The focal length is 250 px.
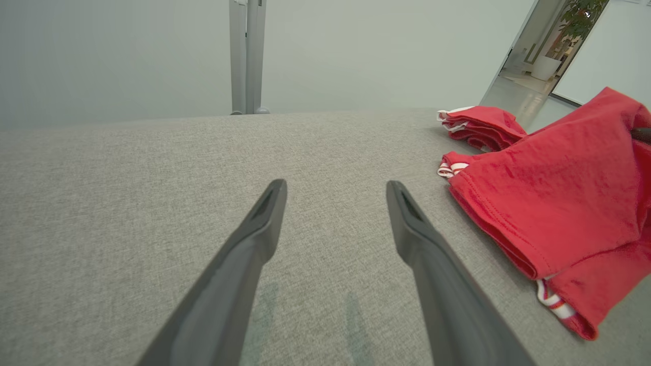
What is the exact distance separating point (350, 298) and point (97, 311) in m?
0.127

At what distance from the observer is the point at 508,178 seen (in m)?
0.226

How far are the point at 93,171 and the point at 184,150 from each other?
0.224ft

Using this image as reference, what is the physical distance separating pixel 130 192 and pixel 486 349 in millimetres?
212

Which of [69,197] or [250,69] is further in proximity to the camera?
[250,69]

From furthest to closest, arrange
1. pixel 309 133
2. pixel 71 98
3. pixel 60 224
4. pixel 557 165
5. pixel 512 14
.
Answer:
pixel 512 14 > pixel 71 98 > pixel 309 133 > pixel 557 165 > pixel 60 224

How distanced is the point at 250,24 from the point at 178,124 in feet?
1.170

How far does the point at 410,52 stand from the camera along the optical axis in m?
0.761

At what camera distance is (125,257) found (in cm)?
13.4

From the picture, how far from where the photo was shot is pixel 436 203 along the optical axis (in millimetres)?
231

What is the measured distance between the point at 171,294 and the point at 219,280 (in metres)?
0.087

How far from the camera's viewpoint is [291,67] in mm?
615

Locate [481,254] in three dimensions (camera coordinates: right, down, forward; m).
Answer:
(0.122, 0.064, 0.192)

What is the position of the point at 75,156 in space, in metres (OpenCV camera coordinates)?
(-0.207, -0.014, 0.194)

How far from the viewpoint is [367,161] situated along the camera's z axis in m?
0.267

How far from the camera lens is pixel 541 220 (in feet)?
0.647

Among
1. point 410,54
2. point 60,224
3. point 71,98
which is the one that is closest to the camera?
point 60,224

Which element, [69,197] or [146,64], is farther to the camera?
[146,64]

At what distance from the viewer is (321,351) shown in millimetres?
118

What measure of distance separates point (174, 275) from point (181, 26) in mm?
507

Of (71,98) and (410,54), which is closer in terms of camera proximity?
(71,98)

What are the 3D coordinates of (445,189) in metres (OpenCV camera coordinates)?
(0.122, 0.017, 0.253)

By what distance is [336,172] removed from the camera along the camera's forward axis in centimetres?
23.9
